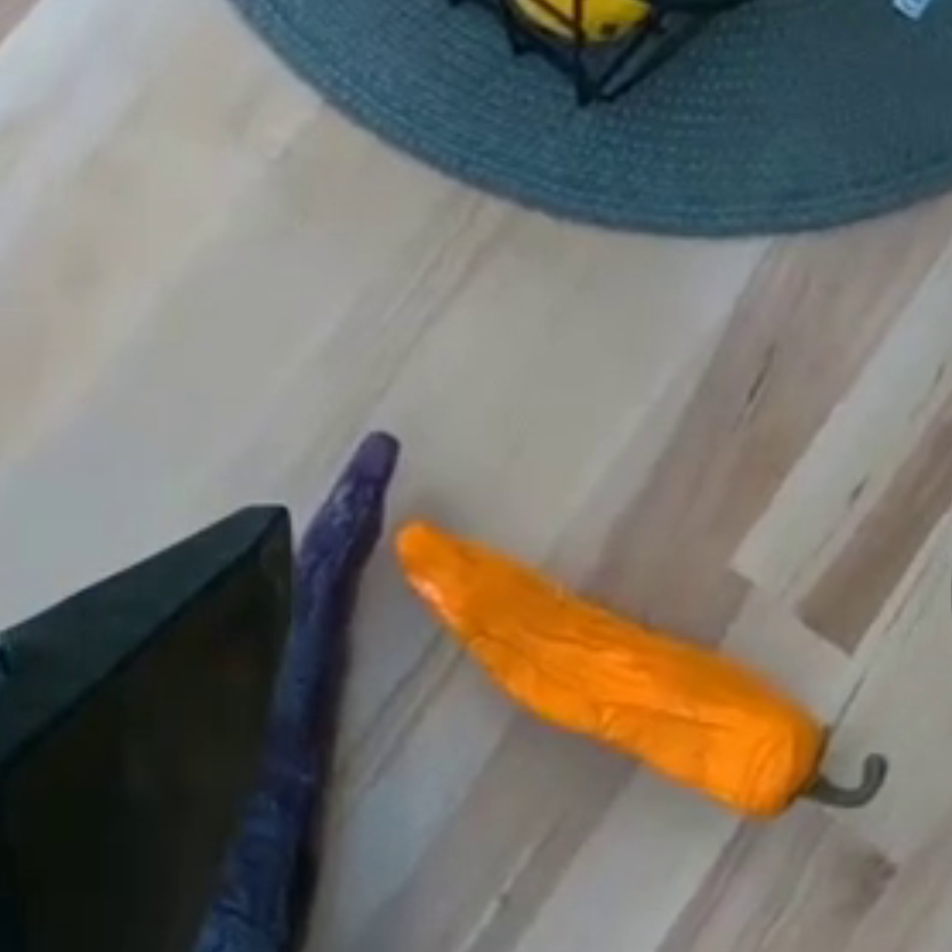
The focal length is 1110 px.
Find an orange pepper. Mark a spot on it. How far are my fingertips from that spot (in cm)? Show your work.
Where the fingertips would meet: at (651, 568), depth ≈ 11.0 cm
Orange pepper: at (611, 669), depth ≈ 28.8 cm
Ahead = object depth − fingertip depth = 28.8 − 11.0 = 17.8 cm
Right of the fingertips ≈ 0.6 cm
Down from the fingertips ≈ 5.8 cm
Straight-line distance = √(ahead² + right² + down²) = √(17.8² + 0.6² + 5.8²) = 18.7 cm
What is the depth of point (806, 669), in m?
0.314
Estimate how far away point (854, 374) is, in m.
0.328
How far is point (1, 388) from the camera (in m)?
0.313
